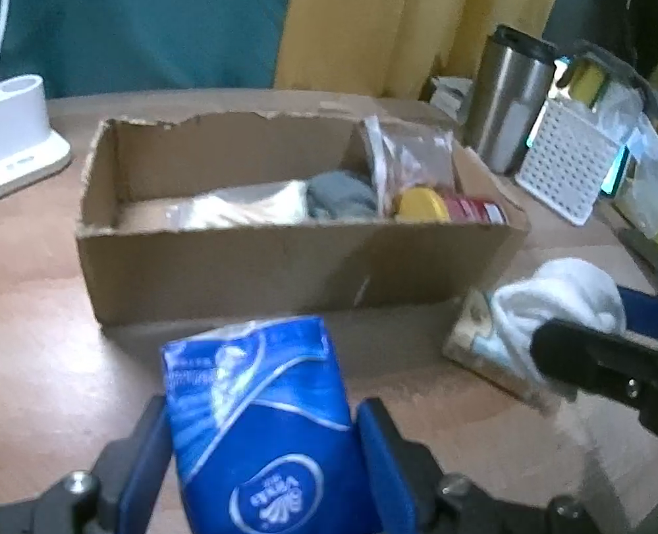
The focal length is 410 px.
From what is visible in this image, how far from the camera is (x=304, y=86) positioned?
523mm

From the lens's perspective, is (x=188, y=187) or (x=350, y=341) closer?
(x=350, y=341)

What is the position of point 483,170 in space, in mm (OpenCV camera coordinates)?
(113, -70, 273)

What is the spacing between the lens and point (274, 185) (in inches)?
9.34

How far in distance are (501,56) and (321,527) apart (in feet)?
1.46

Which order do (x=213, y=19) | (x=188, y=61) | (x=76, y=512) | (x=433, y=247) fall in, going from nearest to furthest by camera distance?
(x=76, y=512), (x=433, y=247), (x=213, y=19), (x=188, y=61)

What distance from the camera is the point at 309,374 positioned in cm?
11.3

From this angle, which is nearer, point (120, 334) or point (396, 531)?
point (396, 531)

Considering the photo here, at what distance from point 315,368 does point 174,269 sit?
88 mm

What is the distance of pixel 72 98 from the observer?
1.325 ft

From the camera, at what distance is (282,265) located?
0.19m

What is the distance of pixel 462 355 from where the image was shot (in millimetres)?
220

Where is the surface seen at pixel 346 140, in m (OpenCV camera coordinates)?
(0.015, -0.092, 0.285)

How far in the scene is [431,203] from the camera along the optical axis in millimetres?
234

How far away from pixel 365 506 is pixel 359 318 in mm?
141

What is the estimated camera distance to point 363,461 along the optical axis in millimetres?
103

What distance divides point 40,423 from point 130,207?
0.527 feet

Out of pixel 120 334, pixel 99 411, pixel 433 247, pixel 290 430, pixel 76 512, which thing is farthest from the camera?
pixel 433 247

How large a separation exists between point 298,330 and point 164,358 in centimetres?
4.1

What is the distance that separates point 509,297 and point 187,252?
127 mm

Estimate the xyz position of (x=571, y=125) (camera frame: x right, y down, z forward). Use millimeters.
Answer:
(264, -155, 358)

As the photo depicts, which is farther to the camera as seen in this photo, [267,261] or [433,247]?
[433,247]

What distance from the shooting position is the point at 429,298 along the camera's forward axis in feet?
0.83
